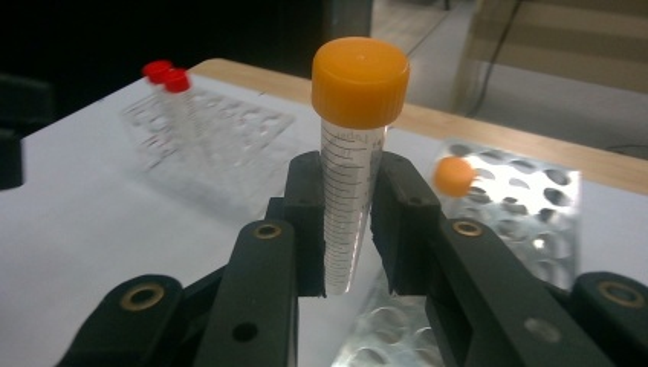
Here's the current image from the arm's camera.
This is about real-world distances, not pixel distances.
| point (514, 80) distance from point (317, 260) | 233 centimeters. |
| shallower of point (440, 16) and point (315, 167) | Point (315, 167). |
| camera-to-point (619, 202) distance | 33 centimeters. |
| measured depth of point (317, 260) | 8 centimeters. |
